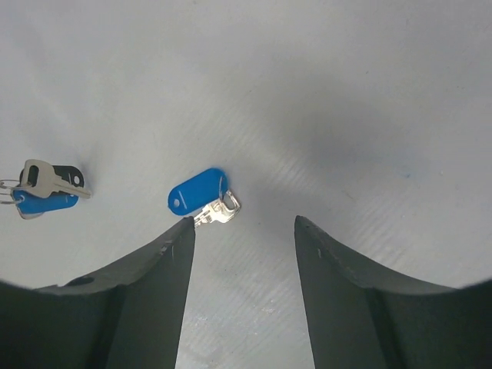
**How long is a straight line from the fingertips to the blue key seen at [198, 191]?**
approx. 7.2 centimeters

